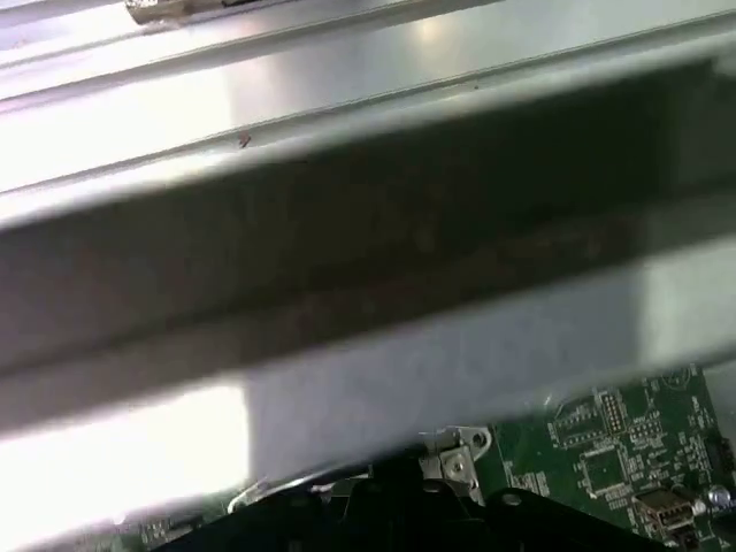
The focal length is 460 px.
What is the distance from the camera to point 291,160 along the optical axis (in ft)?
0.671

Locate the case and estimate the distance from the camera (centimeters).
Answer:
(346, 104), 20.7 centimeters

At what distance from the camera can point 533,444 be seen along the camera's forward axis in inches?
7.05

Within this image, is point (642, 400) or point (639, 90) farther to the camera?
point (639, 90)

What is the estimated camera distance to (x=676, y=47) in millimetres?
214

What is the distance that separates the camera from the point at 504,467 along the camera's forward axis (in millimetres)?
178

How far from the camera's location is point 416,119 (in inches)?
8.19

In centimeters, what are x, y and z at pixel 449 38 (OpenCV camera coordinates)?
(3.8, -11.3, 21.0)

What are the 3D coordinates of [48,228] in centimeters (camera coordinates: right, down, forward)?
(-13.9, -2.3, 19.7)

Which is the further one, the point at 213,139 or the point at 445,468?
the point at 213,139

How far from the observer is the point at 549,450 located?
0.179 m

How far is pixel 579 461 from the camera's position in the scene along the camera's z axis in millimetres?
180

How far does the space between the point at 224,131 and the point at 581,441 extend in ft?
0.657

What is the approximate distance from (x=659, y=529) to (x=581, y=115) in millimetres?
179

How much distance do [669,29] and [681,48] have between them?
11 millimetres

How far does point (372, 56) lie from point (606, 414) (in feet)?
0.607

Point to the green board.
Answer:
[610,450]

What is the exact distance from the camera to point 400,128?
207 mm

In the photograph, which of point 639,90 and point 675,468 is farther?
point 639,90
